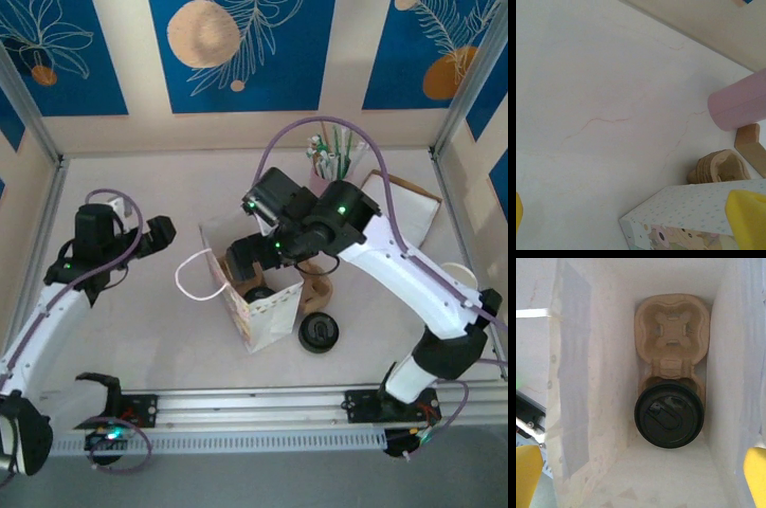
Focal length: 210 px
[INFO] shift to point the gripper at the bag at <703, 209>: 0.08 meters right and 0.10 meters down
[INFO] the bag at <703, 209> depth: 0.21 meters
